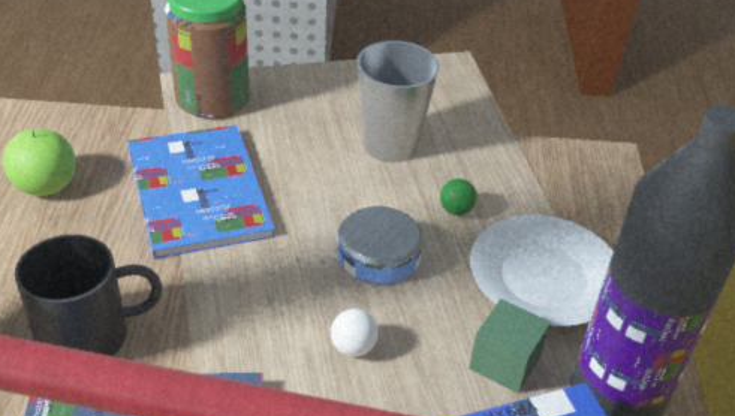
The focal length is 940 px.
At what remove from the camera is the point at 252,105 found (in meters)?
1.135

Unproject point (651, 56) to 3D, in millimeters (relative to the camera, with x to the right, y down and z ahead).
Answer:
(729, -389, 2401)

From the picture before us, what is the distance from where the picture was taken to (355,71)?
3.941 ft

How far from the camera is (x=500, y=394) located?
837 mm

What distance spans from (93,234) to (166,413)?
718mm

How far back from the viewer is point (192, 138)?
1.062 m

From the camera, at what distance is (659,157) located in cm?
209.0

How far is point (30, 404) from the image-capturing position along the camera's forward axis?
78.4 cm

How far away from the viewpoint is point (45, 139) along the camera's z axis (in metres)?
0.968

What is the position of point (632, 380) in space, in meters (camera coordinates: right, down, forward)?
(0.219, 0.143, 0.765)

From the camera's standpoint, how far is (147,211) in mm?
970

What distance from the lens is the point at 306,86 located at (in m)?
1.171

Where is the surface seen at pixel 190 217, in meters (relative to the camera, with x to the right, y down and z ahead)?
(-0.180, 0.010, 0.967)
